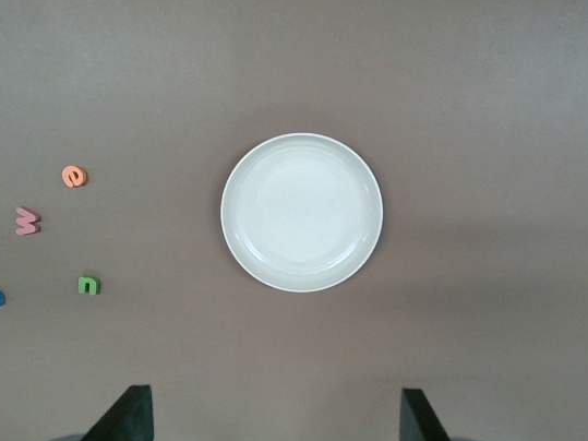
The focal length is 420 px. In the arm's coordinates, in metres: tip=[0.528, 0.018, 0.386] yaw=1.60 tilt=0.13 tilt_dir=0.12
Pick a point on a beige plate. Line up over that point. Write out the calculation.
Beige plate: at (300, 212)
Going straight down, the gripper lands at: (292, 217)
Offset right in the picture ≈ 0.010 m
Offset up in the picture ≈ 0.007 m
Picture right, in the arm's axes = (cos(yaw), sin(yaw)) = (cos(1.60), sin(1.60)) = (-0.029, 1.000)
Picture up, in the arm's axes = (-sin(yaw), cos(yaw)) = (-1.000, -0.029)
Move = offset right · picture right + offset up · picture up = 0.010 · (-0.029, 1.000) + 0.007 · (-1.000, -0.029) = (-0.007, 0.010) m
Goal = tip + move = (0.528, 0.018) + (-0.007, 0.010) = (0.521, 0.028) m
Length of the move = √((-0.007)² + 0.010²) = 0.012 m
Lined up before the move (within 0.02 m)? 0.012 < 0.02, so yes
